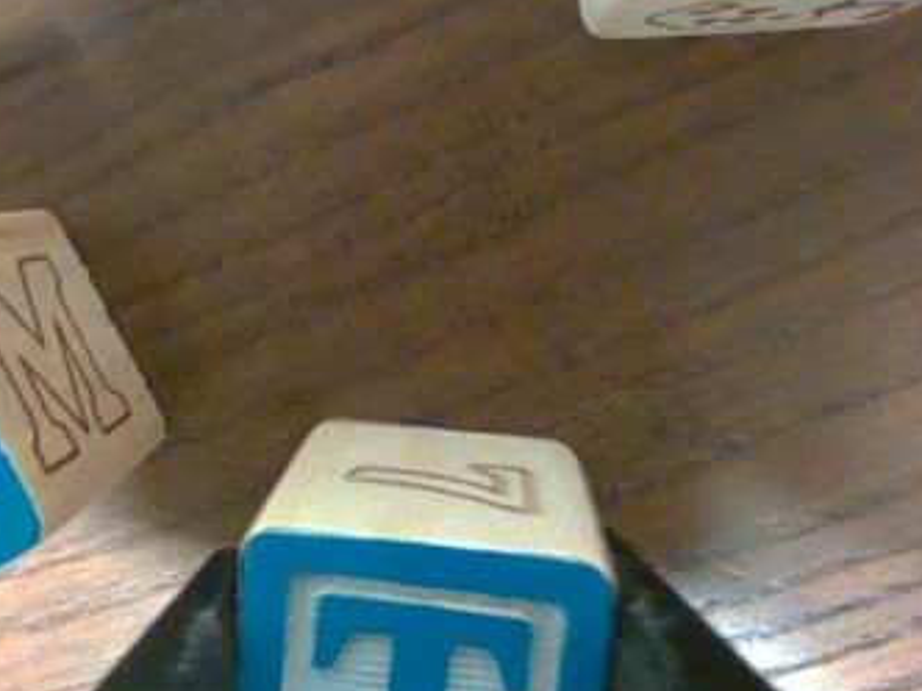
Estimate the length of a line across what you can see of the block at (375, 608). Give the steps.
Real size ≈ 3.0 cm
Edges: (243, 606), (612, 614)
Apparent size = √((612 - 243)² + (614 - 606)²) = 369 px
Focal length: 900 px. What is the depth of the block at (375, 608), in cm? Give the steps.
Distance = focal length × real size / apparent size = 900 × 3.0 / 369 = 7.3 cm
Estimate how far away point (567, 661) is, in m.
0.073
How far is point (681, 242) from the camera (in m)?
0.097
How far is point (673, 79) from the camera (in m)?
0.095
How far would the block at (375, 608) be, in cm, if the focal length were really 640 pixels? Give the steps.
Distance = focal length × real size / apparent size = 640 × 3.0 / 369 = 5.2 cm
